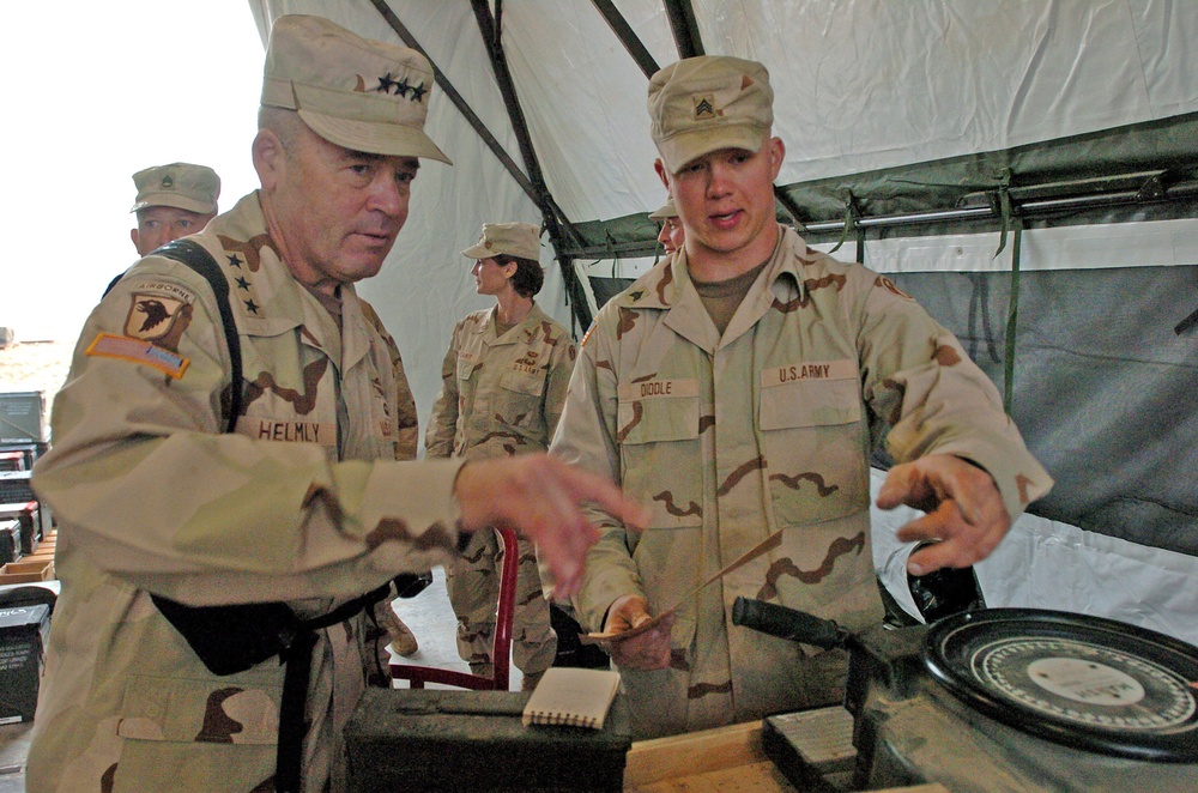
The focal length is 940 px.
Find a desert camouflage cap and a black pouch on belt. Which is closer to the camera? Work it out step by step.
Desert camouflage cap: pixel (351, 86), depth ≈ 123.3 cm
Black pouch on belt: pixel (233, 631), depth ≈ 109.2 cm
Depths: 109.2 < 123.3
Closer: black pouch on belt
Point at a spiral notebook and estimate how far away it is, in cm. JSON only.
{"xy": [572, 697], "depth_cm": 99.9}
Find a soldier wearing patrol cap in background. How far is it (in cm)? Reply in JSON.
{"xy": [763, 430], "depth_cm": 154.1}
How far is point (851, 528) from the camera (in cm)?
152.0
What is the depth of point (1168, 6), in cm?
158.2
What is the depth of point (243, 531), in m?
0.86
